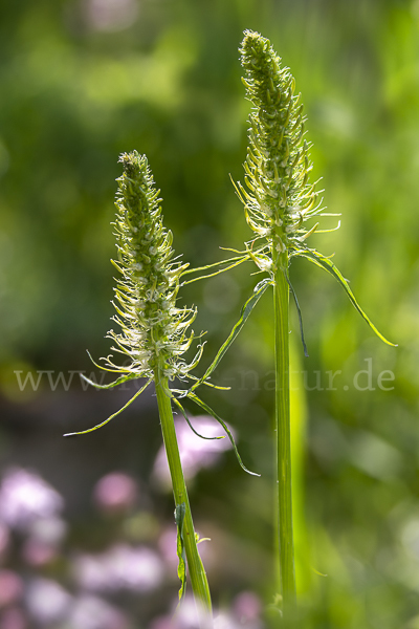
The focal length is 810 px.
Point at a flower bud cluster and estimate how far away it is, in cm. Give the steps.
Position in the image: (276, 150)
Opposite edges: (257, 33), (290, 253)
Span in the image = sqrt((290 - 257)**2 + (253 - 33)**2) = 222 px
True span ~ 6.1 cm
Distance from the camera = focal length * true span / span in the image = 810 * 6.1 / 222 = 22.3 cm
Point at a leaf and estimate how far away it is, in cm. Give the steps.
Position in the image: (236, 328)
Opposite edges: (194, 390), (268, 279)
Span in the image = sqrt((268 - 194)**2 + (390 - 279)**2) = 133 px
True span ~ 3.7 cm
Distance from the camera = focal length * true span / span in the image = 810 * 3.7 / 133 = 22.5 cm
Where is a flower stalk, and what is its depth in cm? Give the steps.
Position in the image: (281, 240)
Opposite edges: (260, 35), (293, 613)
Span in the image = sqrt((293 - 260)**2 + (613 - 35)**2) = 579 px
True span ~ 16.0 cm
Distance from the camera = focal length * true span / span in the image = 810 * 16.0 / 579 = 22.4 cm
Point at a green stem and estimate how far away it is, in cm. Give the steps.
Position in the image: (283, 436)
Opposite edges: (273, 251), (286, 619)
Span in the image = sqrt((286 - 273)**2 + (619 - 251)**2) = 368 px
True span ~ 10.1 cm
Distance from the camera = focal length * true span / span in the image = 810 * 10.1 / 368 = 22.2 cm
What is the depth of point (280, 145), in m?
0.217
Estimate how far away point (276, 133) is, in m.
0.213
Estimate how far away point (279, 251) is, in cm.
22.5
